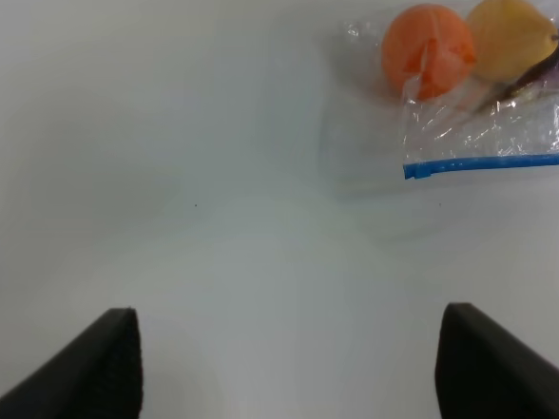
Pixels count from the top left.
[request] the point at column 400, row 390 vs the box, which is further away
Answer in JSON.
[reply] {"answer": null}
